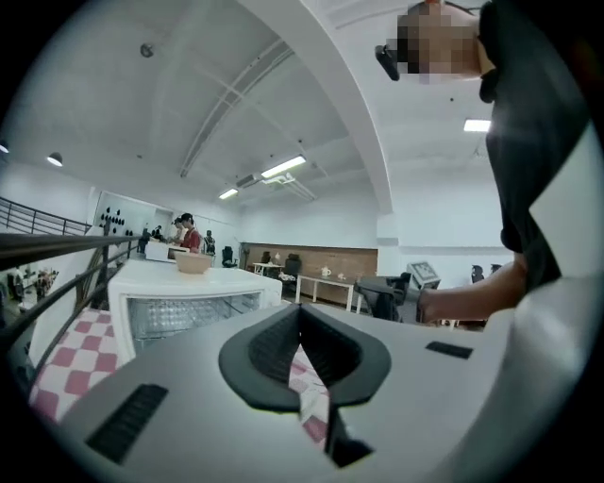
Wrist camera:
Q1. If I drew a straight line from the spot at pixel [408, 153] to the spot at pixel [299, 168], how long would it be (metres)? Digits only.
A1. 2.53

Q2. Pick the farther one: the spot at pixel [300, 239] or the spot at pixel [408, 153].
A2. spot at pixel [300, 239]

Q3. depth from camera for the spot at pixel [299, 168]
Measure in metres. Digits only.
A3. 3.43

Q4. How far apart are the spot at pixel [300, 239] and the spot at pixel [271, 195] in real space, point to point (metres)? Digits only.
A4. 2.17

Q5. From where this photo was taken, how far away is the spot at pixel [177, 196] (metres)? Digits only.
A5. 4.22

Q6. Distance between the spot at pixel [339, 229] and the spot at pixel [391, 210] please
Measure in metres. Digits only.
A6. 1.31

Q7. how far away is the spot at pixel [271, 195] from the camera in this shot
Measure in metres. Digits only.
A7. 5.13

